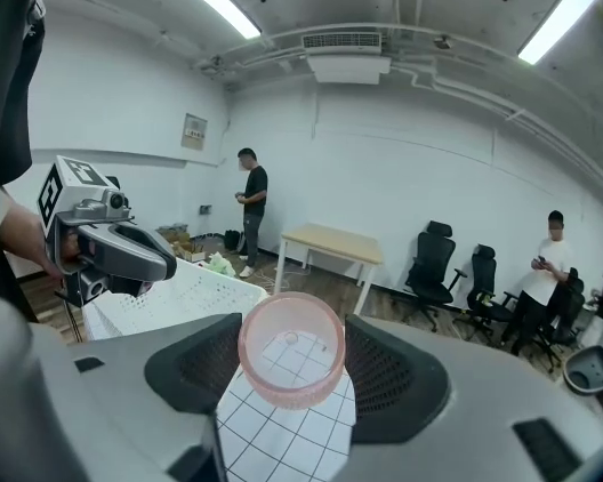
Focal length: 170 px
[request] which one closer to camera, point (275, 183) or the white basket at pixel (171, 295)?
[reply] the white basket at pixel (171, 295)
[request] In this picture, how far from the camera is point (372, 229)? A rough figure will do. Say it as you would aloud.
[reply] two hundred thirty-five centimetres
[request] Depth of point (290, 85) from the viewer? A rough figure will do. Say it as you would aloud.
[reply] two hundred twenty-six centimetres
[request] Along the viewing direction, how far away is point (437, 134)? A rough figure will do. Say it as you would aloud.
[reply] one hundred seventy-seven centimetres
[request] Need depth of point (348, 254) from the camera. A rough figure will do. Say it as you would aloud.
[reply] one hundred fifty-four centimetres
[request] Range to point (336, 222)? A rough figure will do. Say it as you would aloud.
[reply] two hundred fifty-one centimetres
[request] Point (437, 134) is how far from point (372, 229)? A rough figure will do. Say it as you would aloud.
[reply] one hundred sixty-two centimetres
